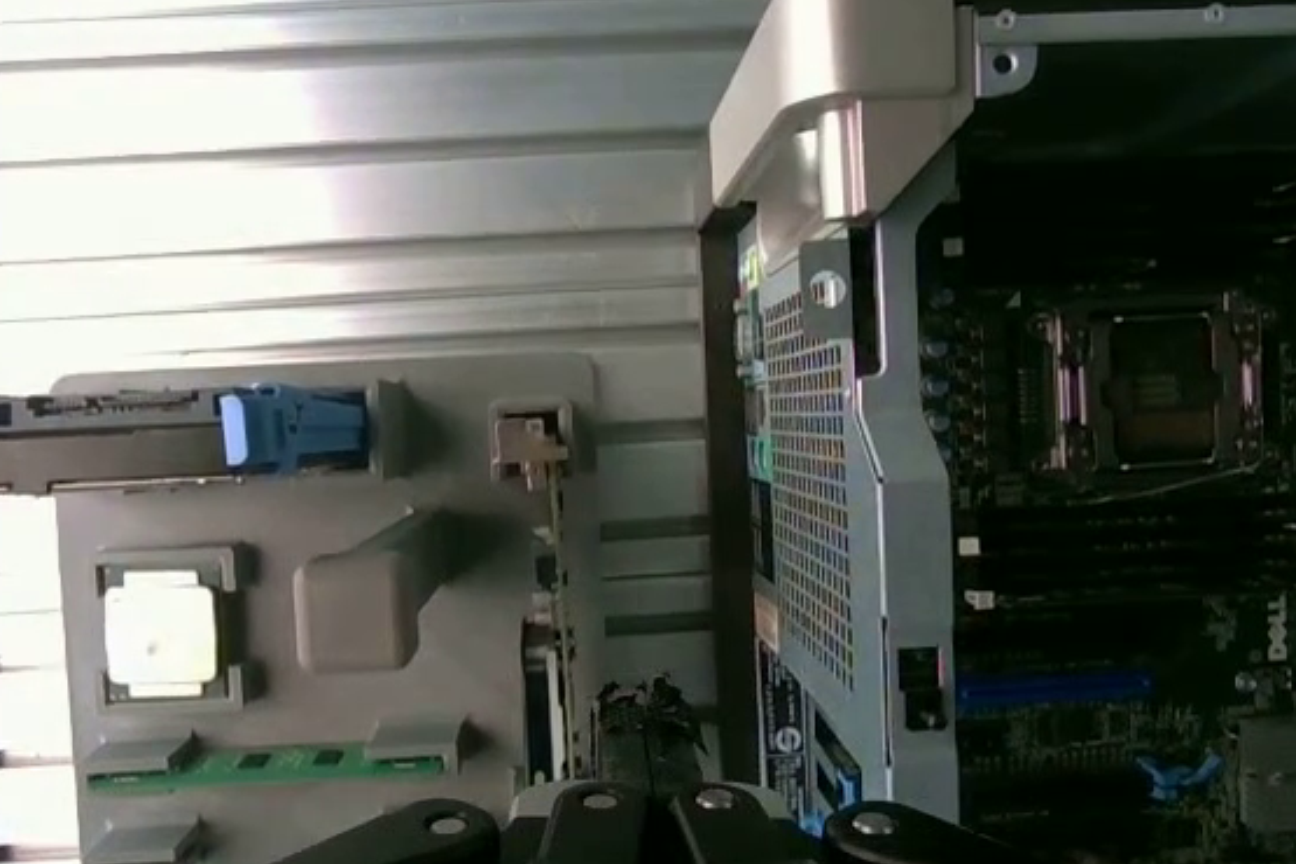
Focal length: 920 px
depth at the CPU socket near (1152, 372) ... 36.2cm
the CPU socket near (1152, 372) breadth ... 8.4cm
